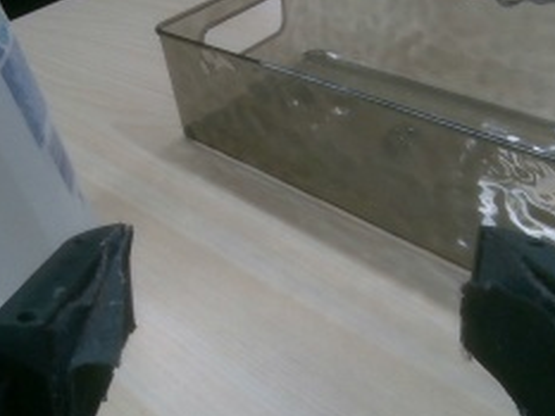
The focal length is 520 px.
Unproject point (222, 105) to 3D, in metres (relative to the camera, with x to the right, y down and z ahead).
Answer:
(-0.033, -0.060, 0.305)

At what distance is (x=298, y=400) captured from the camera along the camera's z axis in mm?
211

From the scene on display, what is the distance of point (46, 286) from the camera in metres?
0.07

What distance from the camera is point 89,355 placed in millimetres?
75

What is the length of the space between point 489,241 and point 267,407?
0.14 m

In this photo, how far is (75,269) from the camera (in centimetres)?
7.8

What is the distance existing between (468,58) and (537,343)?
0.32m

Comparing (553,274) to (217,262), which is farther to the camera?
(217,262)

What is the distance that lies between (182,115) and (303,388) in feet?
0.67

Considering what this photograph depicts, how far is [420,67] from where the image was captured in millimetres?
382

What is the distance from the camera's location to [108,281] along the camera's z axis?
83 millimetres

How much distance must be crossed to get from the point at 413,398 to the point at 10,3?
1.41m

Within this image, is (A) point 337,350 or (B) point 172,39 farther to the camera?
(B) point 172,39

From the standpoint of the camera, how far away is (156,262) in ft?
0.90

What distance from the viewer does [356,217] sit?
0.941 feet

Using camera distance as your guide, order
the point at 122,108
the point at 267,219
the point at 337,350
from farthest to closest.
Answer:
1. the point at 122,108
2. the point at 267,219
3. the point at 337,350

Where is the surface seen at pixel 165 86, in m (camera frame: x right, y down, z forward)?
(-0.091, -0.098, 0.418)

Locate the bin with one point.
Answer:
(463, 115)
